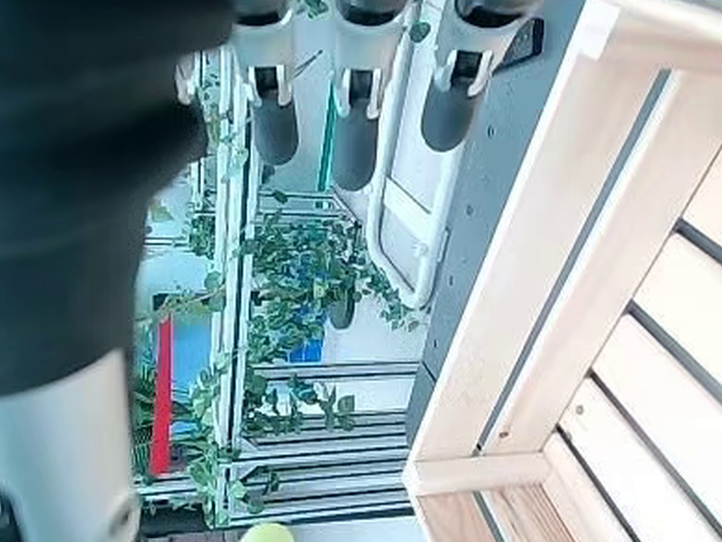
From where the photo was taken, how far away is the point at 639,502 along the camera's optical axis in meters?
0.39

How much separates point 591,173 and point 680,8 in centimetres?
10.9

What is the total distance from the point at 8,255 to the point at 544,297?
0.37 meters

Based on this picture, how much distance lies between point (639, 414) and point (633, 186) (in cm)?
14.6

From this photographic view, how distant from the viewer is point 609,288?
1.274 feet

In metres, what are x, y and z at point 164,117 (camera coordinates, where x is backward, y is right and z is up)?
(-0.057, -0.020, 0.015)

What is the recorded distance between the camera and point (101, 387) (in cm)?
6.2

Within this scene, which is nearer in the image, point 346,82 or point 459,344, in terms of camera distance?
point 346,82

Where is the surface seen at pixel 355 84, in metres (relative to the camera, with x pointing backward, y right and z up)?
(-0.178, -0.002, 0.056)

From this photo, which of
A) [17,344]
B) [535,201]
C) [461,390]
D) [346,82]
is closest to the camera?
[17,344]

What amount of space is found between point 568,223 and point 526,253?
0.03 metres

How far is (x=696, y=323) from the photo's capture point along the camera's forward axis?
0.35 metres

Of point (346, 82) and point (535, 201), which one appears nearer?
point (346, 82)

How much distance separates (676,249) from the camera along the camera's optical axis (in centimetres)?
36.7

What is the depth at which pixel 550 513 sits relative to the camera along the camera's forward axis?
1.507 ft

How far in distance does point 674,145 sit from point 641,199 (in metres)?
0.03

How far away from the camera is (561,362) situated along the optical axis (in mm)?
423

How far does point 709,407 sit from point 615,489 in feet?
0.32

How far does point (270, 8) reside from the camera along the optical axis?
145 millimetres

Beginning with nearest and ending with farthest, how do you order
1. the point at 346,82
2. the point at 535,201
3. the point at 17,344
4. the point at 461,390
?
the point at 17,344
the point at 346,82
the point at 535,201
the point at 461,390

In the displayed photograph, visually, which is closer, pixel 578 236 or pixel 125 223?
pixel 125 223

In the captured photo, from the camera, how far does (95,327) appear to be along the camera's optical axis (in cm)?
5.8

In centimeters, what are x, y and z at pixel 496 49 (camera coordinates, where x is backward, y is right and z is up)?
(-15.3, 3.3, 5.5)
